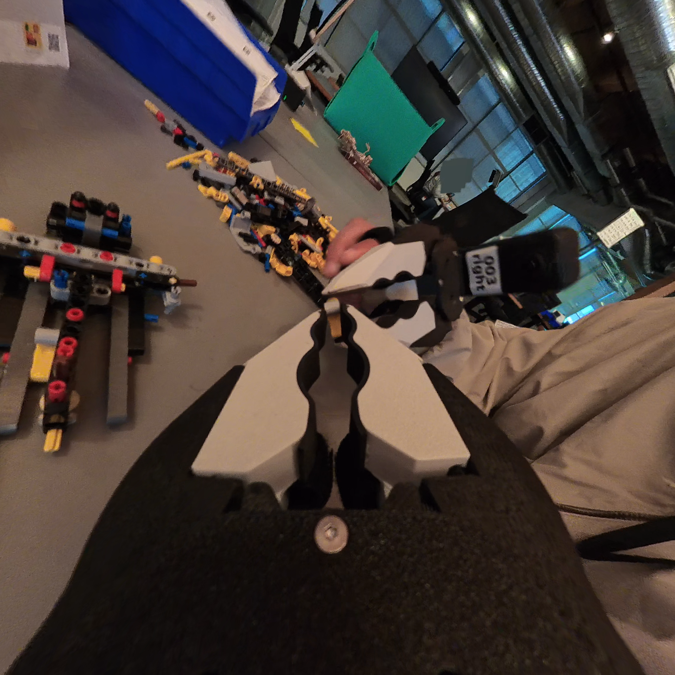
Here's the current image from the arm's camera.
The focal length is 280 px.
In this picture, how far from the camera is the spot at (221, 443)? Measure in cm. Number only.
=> 6.9
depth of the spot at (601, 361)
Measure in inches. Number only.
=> 14.1
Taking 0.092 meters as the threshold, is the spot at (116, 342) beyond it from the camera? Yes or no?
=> yes
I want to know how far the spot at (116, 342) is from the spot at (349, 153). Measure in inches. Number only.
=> 42.3
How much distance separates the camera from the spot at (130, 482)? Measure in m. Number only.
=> 0.061
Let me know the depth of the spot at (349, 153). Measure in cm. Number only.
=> 99.7
